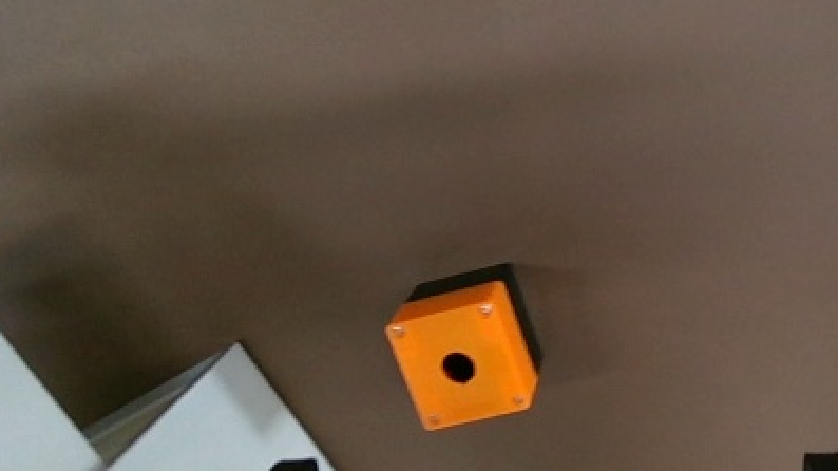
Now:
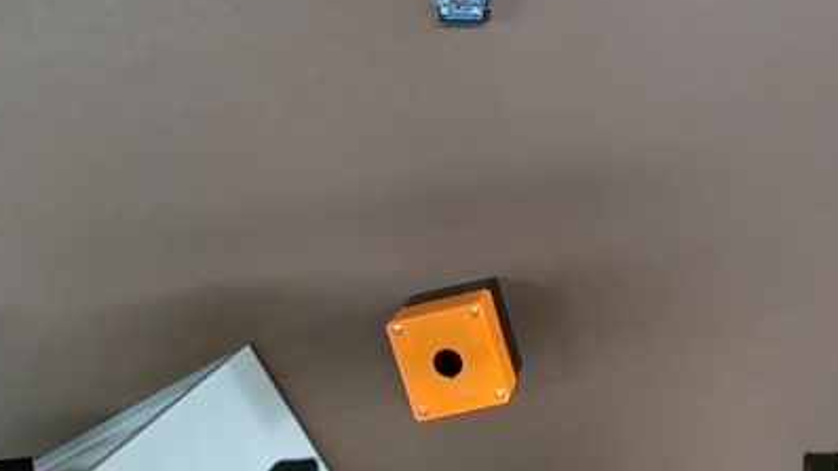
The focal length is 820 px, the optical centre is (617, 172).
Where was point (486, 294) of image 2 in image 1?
[499, 287]
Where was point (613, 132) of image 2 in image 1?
[639, 95]
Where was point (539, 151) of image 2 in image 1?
[553, 119]
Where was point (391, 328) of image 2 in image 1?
[392, 330]
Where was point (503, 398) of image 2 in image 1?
[523, 403]
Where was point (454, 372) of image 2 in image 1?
[466, 377]
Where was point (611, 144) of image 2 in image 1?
[637, 110]
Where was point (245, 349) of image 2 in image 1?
[235, 347]
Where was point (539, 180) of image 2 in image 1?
[554, 153]
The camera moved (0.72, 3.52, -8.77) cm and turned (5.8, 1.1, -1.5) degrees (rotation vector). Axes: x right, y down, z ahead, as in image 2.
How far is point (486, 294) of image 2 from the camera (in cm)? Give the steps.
In image 1: (499, 287)
Lens distortion: small
With the camera's turn undone = (499, 287) rotated by (-5.8, -1.1, 1.5) degrees = (476, 370)
Disparity in y = 370 − 294 = 76 px
Pixels from centre = 370 − 172 = 198 px
Depth = (focal length × move down − pixels from centre × move ahead) ÷ disparity = (820 × 3.52 − 198 × (-8.77)) ÷ 76 = (2886.4 − (-1736.46)) ÷ 76 = 4622.86 ÷ 76 = 60.8 cm
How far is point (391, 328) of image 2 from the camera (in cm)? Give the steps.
In image 1: (392, 330)
Lens distortion: small
With the camera's turn undone = (392, 330) rotated by (-5.8, -1.1, 1.5) degrees = (364, 413)
Disparity in y = 413 − 328 = 85 px
Pixels from centre = 413 − 172 = 241 px
Depth = (focal length × move down − pixels from centre × move ahead) ÷ disparity = (820 × 3.52 − 241 × (-8.77)) ÷ 85 = (2886.4 − (-2113.57)) ÷ 85 = 4999.97 ÷ 85 = 58.8 cm
